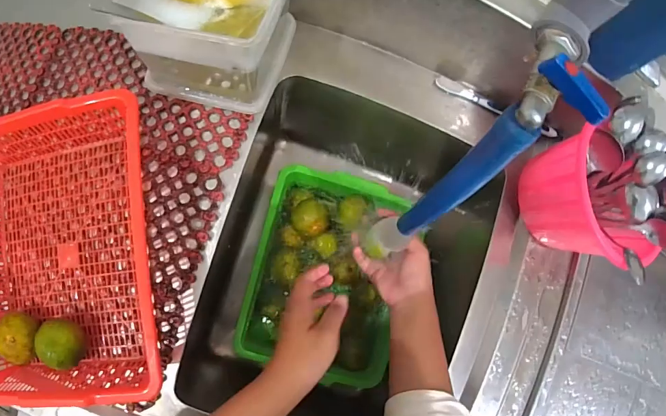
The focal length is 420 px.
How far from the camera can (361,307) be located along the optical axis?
0.68 meters

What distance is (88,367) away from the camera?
1.302 feet

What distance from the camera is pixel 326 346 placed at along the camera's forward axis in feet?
1.16

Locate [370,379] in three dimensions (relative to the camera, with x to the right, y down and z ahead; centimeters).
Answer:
(6.5, 27.2, 63.5)

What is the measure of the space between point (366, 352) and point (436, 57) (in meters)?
0.46

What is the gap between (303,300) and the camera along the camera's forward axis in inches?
15.33

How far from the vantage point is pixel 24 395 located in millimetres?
302

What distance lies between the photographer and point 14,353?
1.093 ft

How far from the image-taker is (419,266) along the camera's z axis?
0.49 m

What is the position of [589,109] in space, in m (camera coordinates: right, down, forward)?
(0.116, -0.051, 0.162)

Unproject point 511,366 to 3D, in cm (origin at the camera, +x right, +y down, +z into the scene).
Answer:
(23.2, 18.6, 47.0)

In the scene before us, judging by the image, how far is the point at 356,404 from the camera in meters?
0.68

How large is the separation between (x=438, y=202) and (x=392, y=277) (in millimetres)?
256

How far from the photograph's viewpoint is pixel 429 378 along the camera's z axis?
424mm
